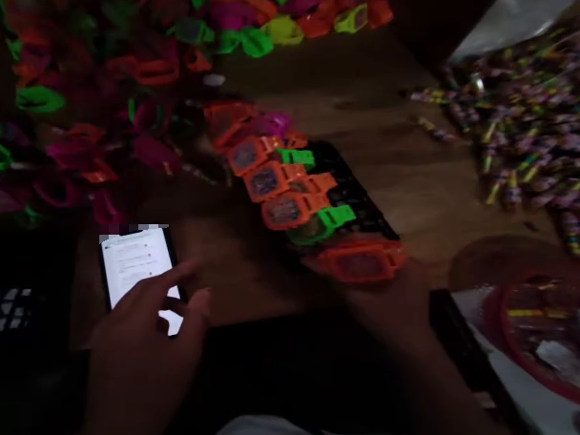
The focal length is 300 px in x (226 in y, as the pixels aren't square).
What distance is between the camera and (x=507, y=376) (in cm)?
29.3

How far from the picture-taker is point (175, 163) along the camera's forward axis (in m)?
0.329

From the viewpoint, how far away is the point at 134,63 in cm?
36.4

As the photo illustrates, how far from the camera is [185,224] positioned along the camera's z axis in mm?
313

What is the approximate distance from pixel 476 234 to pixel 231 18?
46.7 centimetres

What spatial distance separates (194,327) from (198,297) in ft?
0.092

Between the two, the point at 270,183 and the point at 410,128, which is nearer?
the point at 270,183

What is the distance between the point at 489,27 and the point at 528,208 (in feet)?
0.863

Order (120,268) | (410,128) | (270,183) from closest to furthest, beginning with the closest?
(270,183), (120,268), (410,128)

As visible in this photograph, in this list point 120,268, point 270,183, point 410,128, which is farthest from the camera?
point 410,128

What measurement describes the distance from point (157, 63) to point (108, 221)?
29.2 cm

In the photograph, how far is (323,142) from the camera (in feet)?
1.208

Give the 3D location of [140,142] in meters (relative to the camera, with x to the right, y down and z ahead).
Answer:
(-0.164, -0.108, 0.307)

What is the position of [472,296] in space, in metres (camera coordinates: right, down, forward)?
(0.176, 0.103, 0.323)

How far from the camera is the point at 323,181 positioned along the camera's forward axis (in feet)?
0.751

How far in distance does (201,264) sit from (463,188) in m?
0.300

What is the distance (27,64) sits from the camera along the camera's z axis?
336 millimetres

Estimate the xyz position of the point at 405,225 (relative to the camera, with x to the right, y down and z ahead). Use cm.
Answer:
(11.7, 1.0, 33.0)

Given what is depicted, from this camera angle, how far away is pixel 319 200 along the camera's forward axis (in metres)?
0.223

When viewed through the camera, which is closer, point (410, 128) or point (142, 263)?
point (142, 263)

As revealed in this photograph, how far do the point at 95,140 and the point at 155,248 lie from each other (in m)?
0.188

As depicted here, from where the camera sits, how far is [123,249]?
291 mm
